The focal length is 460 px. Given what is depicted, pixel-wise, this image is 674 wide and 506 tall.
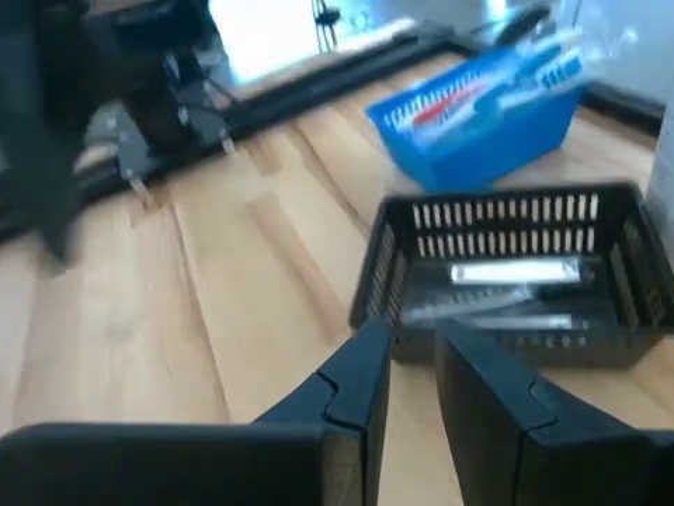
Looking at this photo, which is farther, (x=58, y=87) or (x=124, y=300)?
(x=124, y=300)

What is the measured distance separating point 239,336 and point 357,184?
178 mm

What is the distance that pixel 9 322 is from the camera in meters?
0.409

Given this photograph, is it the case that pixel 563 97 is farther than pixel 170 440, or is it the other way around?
pixel 563 97

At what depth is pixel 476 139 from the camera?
327 millimetres

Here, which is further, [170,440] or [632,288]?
[632,288]

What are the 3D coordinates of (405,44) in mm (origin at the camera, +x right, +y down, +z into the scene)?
(92, -278, 604)

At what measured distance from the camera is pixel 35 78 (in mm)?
137

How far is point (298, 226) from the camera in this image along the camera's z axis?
1.305 ft

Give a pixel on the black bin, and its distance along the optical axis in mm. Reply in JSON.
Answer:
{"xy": [521, 283], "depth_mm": 274}

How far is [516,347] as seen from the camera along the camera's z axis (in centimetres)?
22.1

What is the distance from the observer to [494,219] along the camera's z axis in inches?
11.33

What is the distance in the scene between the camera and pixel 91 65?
15.4 cm

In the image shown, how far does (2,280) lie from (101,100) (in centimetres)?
39.0

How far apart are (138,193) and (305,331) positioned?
30.3cm

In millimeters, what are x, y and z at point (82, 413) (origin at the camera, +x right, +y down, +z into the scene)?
(-166, 105, 311)

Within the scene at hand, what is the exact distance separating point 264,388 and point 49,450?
25.8cm

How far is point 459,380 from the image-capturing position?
0.270 ft
